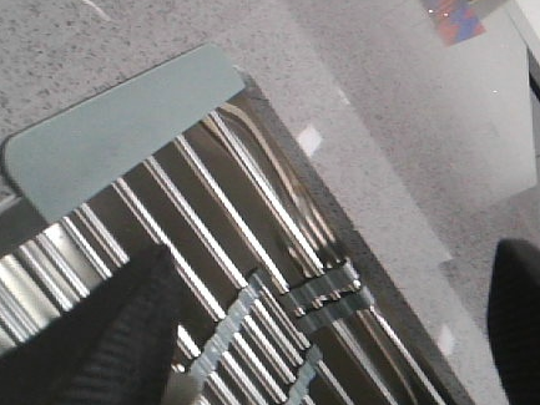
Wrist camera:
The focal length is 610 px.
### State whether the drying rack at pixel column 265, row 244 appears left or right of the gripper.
My answer: left.

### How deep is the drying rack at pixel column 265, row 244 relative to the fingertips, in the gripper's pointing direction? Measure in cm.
26.5 centimeters from the fingertips.

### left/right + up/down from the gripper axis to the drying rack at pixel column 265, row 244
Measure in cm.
It's 4.7 centimeters to the left and 15.0 centimeters down in the gripper's frame.

